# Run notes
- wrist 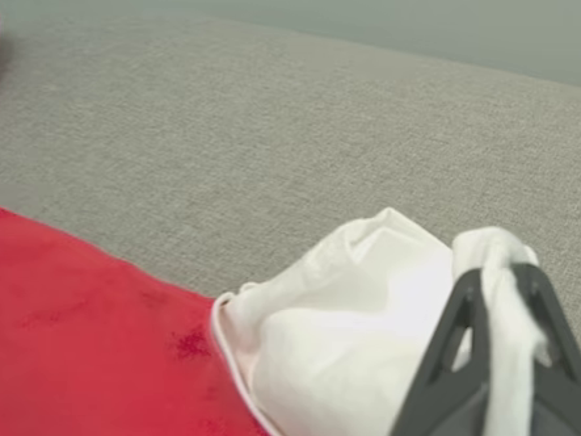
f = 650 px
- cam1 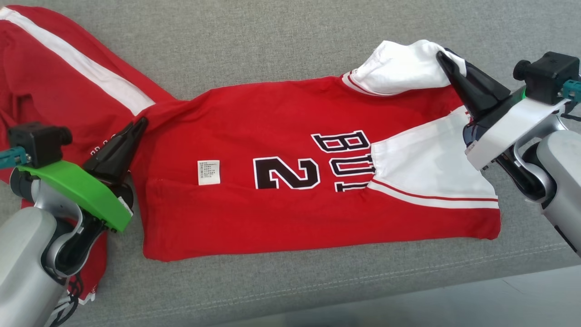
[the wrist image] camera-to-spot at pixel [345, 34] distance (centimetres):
81.0
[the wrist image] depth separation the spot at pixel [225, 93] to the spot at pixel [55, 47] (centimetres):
10.0
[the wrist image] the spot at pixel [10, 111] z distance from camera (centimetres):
42.2
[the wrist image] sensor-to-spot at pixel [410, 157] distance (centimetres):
30.4
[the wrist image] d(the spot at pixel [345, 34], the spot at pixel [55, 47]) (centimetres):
40.3
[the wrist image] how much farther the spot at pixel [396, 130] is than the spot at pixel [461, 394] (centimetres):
25.2
